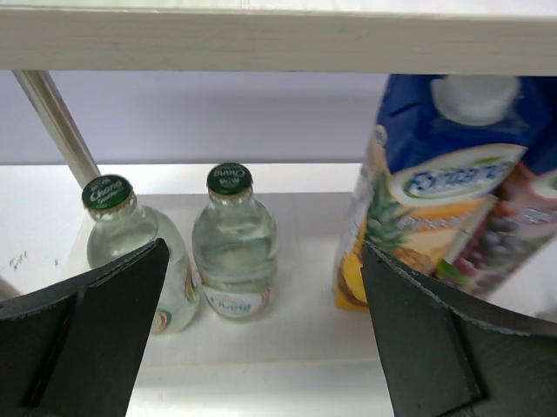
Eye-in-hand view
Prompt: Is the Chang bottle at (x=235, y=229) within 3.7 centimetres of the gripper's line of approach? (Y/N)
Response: N

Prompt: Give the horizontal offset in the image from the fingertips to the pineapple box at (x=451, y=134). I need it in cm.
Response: 8.8 centimetres to the right

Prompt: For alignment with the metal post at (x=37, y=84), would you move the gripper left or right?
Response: left

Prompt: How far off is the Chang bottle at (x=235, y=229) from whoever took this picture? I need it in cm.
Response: approx. 22.4 centimetres

